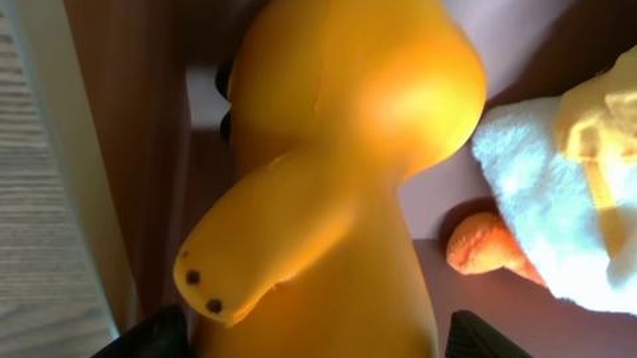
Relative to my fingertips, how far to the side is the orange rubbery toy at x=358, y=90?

Roughly 1.0 centimeters right for the orange rubbery toy at x=358, y=90.

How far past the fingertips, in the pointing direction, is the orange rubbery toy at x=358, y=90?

Approximately 2.6 centimeters.

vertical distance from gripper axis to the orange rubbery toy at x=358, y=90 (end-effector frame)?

Go 4.6 centimeters up.

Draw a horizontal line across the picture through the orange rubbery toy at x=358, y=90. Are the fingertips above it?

No.

